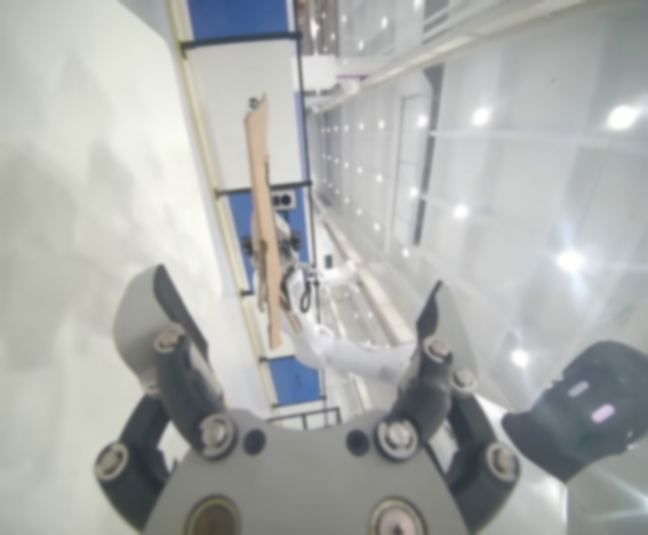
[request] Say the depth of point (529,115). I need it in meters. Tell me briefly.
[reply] I'd estimate 2.99 m.
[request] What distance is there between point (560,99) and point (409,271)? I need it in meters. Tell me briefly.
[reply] 3.91 m or so.
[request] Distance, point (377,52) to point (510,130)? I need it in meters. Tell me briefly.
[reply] Close to 3.66 m.
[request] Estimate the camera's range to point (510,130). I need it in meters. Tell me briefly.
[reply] Somewhere near 3.27 m.
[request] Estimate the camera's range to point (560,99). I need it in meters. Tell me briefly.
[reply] 2.62 m or so.
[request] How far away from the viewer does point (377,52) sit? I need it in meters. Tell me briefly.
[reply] It's roughly 5.13 m from the lens.
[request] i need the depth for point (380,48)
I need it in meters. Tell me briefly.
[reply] It's about 5.00 m away.
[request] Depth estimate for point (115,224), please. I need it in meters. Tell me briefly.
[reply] About 0.28 m from the camera.
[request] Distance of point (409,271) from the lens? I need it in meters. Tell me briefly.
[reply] It's about 5.86 m away.
